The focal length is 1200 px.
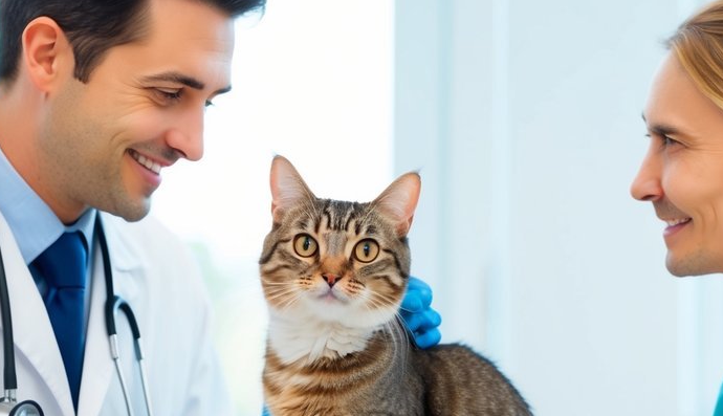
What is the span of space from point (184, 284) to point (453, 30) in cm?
178

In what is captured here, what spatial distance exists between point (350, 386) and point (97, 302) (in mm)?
473

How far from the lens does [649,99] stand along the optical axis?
179 centimetres

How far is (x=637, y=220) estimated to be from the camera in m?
3.58

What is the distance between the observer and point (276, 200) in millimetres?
1818

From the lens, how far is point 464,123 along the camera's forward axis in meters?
3.65

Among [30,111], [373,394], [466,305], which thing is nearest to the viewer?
[373,394]

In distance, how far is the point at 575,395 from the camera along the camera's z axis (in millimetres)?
3545

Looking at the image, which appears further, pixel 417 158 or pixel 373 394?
pixel 417 158

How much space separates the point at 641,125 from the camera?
360cm

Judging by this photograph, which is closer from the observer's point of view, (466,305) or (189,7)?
(189,7)

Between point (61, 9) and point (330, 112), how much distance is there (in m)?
2.04

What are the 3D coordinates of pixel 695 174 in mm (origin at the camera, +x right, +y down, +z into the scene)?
(463, -46, 1682)

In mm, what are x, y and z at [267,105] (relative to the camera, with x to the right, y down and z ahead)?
(-304, -331, 3876)

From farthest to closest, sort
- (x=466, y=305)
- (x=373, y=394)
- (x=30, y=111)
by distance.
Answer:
1. (x=466, y=305)
2. (x=30, y=111)
3. (x=373, y=394)

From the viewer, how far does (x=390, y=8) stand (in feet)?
12.7

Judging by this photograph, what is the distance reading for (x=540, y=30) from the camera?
12.0 feet

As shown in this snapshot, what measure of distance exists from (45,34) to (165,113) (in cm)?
23

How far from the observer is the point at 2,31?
196cm

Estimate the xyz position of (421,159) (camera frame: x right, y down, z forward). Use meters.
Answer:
(0.19, -0.15, 3.79)

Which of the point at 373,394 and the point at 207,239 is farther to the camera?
the point at 207,239

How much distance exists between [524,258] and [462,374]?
186 cm

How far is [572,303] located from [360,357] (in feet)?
6.68
